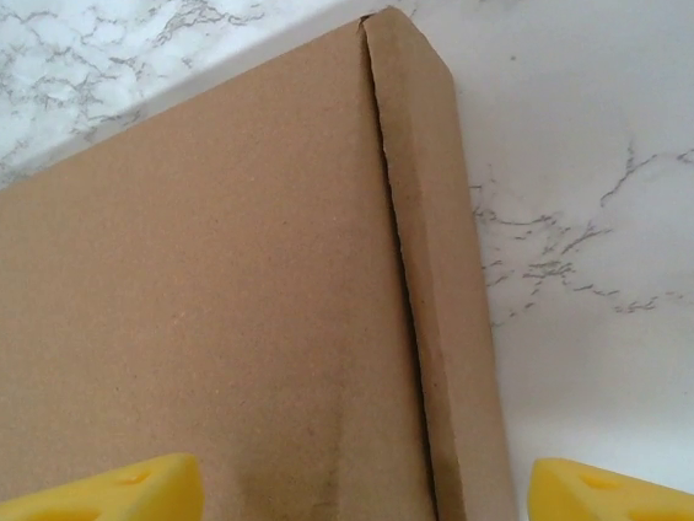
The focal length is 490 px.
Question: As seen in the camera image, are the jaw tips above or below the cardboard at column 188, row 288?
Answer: below

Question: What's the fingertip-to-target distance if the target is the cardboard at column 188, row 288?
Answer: about 73mm

